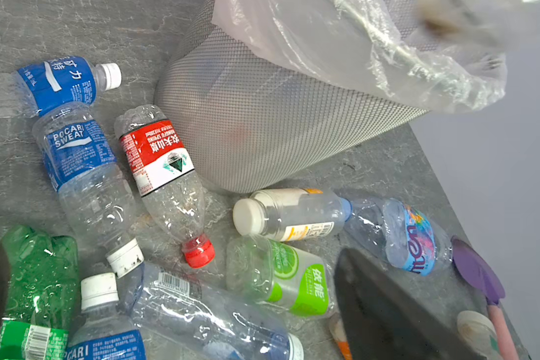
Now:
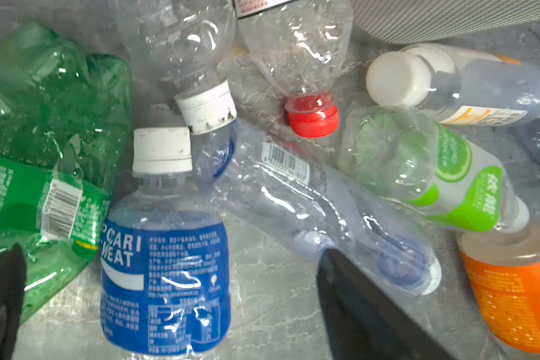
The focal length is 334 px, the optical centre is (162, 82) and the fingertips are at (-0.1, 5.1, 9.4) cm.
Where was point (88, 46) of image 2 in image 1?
[50, 232]
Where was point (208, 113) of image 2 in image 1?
[125, 261]
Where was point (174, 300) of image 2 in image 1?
out of view
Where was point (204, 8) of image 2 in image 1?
[114, 198]
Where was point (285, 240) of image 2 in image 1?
[197, 350]
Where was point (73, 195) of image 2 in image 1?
[44, 333]
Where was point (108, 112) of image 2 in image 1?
[63, 271]
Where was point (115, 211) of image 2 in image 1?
[72, 340]
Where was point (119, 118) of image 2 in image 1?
[70, 274]
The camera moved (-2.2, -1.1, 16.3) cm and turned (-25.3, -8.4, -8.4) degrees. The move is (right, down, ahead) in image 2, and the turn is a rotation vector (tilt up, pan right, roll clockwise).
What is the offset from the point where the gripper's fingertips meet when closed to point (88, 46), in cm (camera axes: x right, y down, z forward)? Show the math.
Same point in image 1: (50, 232)
Lens distortion: small, but non-square pixels can throw off triangulation
Estimated depth: about 20.4 cm
Right of the camera = (x - centre x) * depth / focal length = (88 - 162) * 20.4 / 334 = -4.5 cm
Down from the camera = (y - centre y) * depth / focal length = (46 - 82) * 20.4 / 334 = -2.2 cm
Offset = (right, down, depth) - fingertips = (-4.5, -2.2, 20.4) - (-0.1, 5.1, 9.4) = (-4.4, -7.3, 11.0) cm
Between the fingers? no
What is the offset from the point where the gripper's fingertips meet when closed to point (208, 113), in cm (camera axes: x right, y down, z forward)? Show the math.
Same point in image 1: (125, 261)
Lens distortion: small
Without the rotation = (125, 261) rotated by (25.3, 8.4, 8.4) degrees = (164, 96)
Parallax in x = 164 - 208 = -44 px
Pixels from centre = 164 - 162 = 2 px
Depth = (focal length * move right - pixels from centre * move ahead) / parallax = (334 * (-2.2) - 2 * 16.3) / (-44) = (-734.8 - 32.6) / (-44) = -767.4 / (-44) = 17.4 cm
Right of the camera = (x - centre x) * depth / focal length = (208 - 162) * 17.4 / 334 = 2.4 cm
Down from the camera = (y - centre y) * depth / focal length = (113 - 82) * 17.4 / 334 = 1.6 cm
Offset = (right, down, depth) - fingertips = (2.4, 1.6, 17.4) - (-0.1, 5.1, 9.4) = (2.5, -3.5, 8.0) cm
Between the fingers? no
